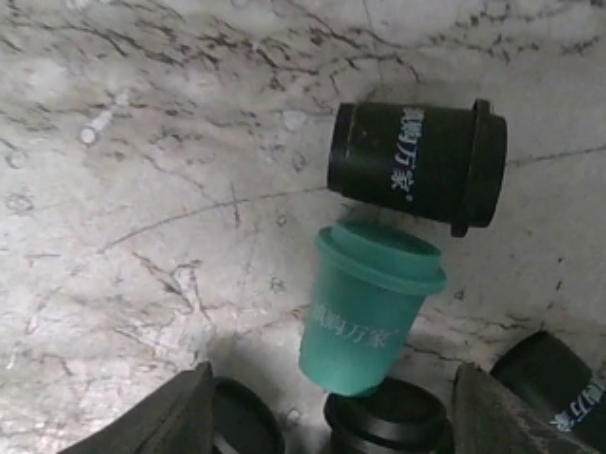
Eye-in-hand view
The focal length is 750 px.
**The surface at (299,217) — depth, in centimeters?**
Approximately 21.8 cm

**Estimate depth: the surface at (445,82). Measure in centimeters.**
Approximately 21.7 cm

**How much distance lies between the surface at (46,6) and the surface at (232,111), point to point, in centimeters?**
Approximately 5.6 cm

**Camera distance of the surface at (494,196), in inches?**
Approximately 7.4 in

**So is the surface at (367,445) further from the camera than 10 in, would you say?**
No

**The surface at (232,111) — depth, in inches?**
Approximately 8.4 in

